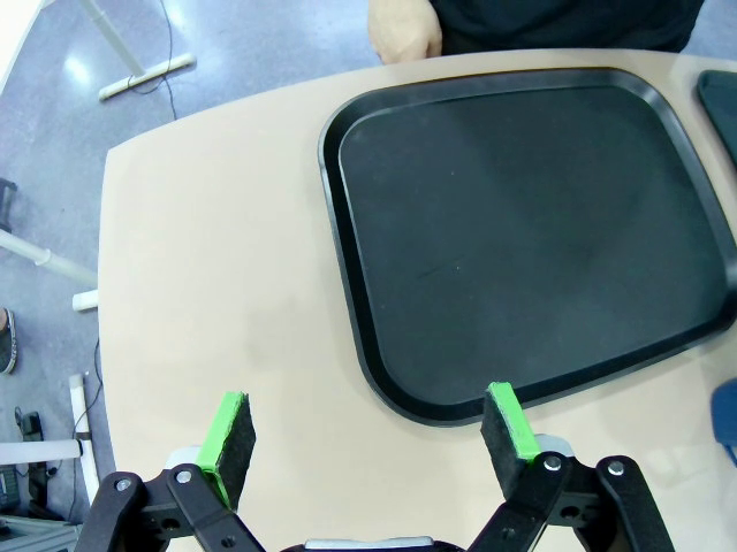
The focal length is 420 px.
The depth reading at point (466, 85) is 32.6 cm.
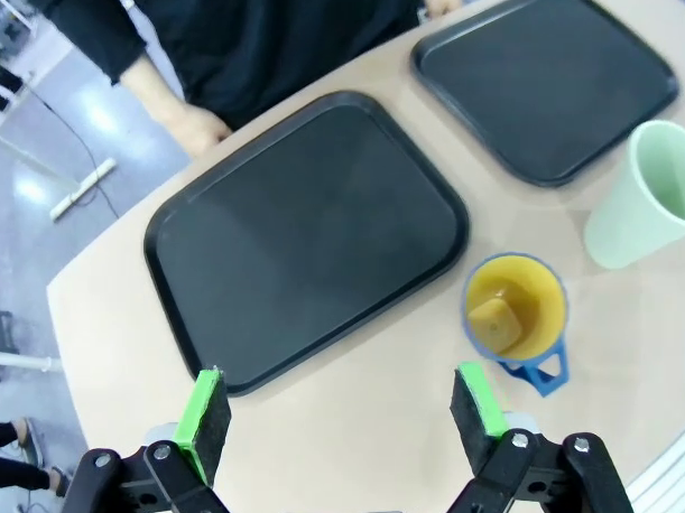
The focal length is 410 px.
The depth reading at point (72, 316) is 49.2 cm.
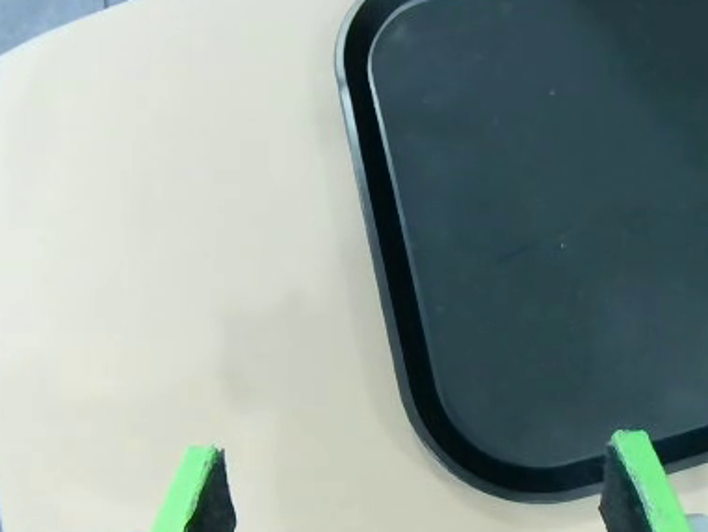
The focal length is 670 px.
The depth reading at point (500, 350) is 27.6 cm.
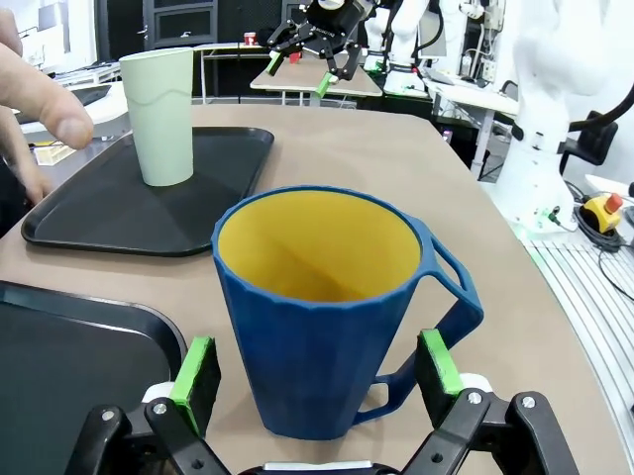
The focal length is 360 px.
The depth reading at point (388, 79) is 161.5 cm.
